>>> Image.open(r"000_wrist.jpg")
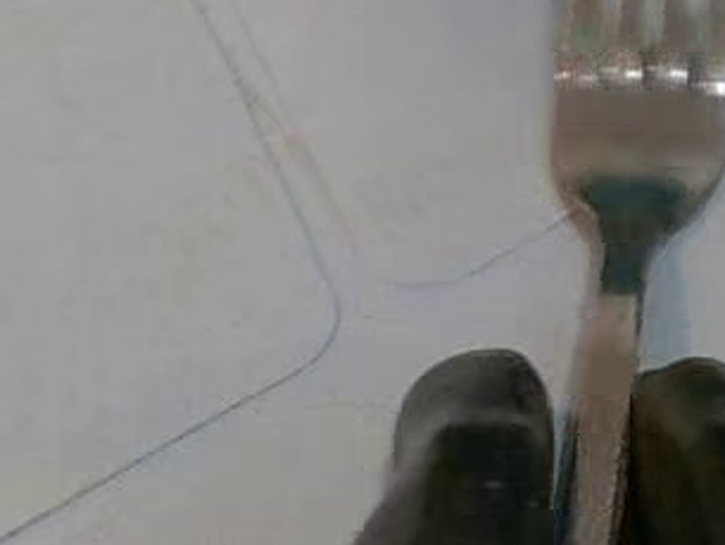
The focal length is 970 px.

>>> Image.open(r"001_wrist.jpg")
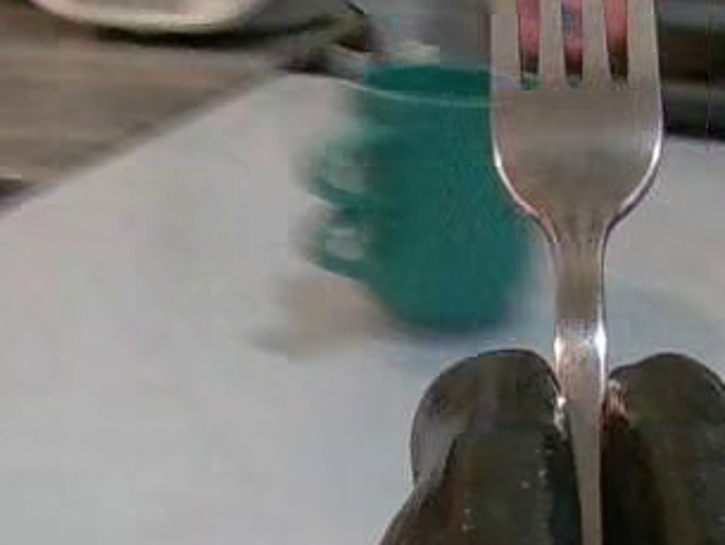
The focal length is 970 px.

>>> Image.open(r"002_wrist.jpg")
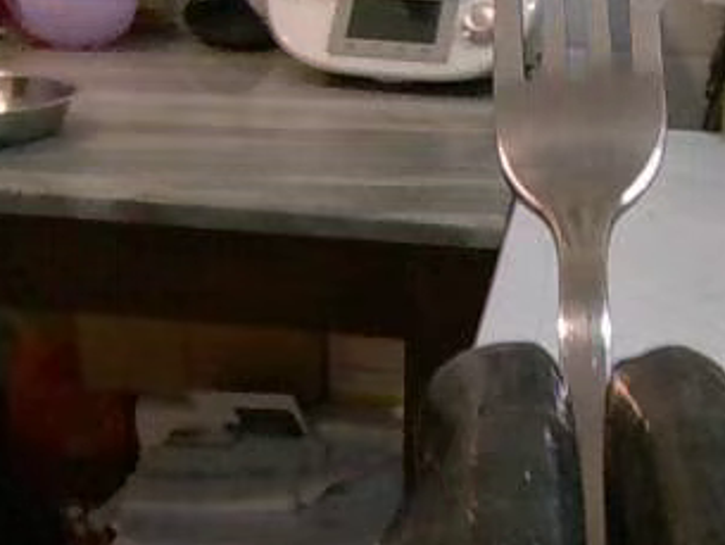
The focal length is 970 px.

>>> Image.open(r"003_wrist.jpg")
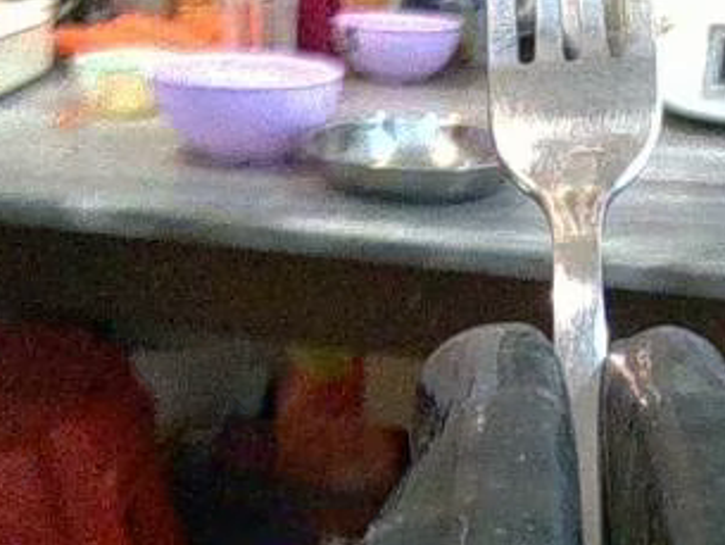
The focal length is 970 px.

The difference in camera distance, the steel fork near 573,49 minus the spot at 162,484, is -94.5 cm.
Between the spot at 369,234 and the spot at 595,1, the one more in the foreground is the spot at 595,1.
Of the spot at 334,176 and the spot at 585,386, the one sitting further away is the spot at 334,176.
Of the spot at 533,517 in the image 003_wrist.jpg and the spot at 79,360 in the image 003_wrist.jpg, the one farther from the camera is the spot at 79,360 in the image 003_wrist.jpg.
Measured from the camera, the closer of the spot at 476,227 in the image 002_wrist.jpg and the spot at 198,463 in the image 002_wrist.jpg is the spot at 476,227 in the image 002_wrist.jpg.
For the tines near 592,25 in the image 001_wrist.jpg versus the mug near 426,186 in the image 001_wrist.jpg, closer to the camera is the tines.
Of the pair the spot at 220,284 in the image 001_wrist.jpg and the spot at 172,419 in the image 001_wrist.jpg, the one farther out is the spot at 220,284 in the image 001_wrist.jpg.
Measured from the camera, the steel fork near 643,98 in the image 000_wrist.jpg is 12.6 cm away.
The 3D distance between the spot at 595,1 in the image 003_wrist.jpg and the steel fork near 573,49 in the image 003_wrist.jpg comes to 0.7 cm.
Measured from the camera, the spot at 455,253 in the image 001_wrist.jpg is 36.0 cm away.
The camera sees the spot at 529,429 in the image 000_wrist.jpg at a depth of 8.4 cm.
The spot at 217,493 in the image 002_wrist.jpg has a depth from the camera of 109.9 cm.
